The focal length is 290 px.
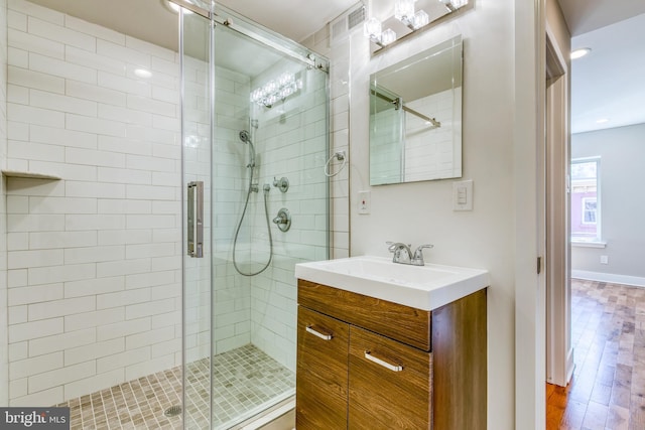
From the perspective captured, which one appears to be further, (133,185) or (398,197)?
(133,185)

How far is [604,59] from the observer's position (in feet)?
8.45

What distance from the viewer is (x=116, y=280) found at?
2.09 m

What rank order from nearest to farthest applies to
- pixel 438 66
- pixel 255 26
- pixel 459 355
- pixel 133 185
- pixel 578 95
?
1. pixel 459 355
2. pixel 438 66
3. pixel 255 26
4. pixel 133 185
5. pixel 578 95

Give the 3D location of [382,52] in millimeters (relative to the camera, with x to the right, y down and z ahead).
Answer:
(346, -936, 1693)

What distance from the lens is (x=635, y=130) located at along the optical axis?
14.4 ft

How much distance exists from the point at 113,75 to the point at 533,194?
2.64 m

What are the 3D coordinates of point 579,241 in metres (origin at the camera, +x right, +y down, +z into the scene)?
(4.39, 0.45, 5.01)

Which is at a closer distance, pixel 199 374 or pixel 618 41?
pixel 199 374

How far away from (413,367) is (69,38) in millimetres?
2719

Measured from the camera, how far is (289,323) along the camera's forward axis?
200 cm

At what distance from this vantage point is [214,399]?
1477 millimetres

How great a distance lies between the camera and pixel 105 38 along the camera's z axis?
2.04 m

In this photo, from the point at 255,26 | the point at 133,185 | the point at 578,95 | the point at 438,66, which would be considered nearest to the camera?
the point at 438,66

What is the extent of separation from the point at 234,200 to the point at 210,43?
2.74 feet

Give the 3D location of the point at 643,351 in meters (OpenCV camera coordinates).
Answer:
(2.57, 1.10, 2.35)

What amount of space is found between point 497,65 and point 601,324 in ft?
10.4

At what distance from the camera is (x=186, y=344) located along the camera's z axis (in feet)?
5.13

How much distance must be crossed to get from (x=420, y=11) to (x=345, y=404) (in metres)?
1.84

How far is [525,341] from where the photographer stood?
1161mm

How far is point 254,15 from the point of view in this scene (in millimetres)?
1966

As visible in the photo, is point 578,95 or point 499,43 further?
point 578,95

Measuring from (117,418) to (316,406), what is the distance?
4.27 ft
